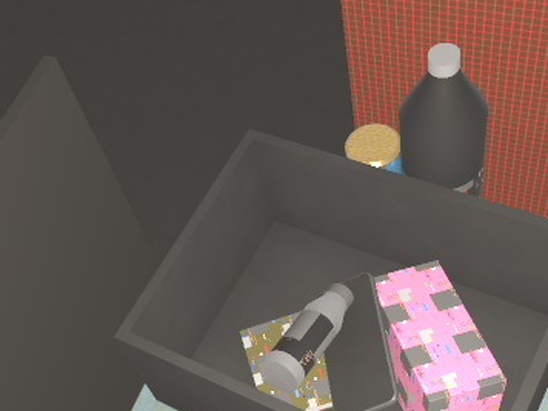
### whats closer to the camera the spot at pixel (248,311) or the box at (437,356)
box at (437,356)

### From the box at (437,356), how far is the phone at (360,356) in centimetres? A rough figure will do. Digits only.
8

### Compute the depth of the spot at pixel (39,147) in camera coordinates. In centimetres, please. A rough figure will do. Digits only.
124

### distance from camera to the bottle at (307,339) in centimetres? A rough figure will do. Digits only.
85

### Tell me which of the phone at (360,356) and the spot at pixel (330,248) sits nearer to the lens.
phone at (360,356)

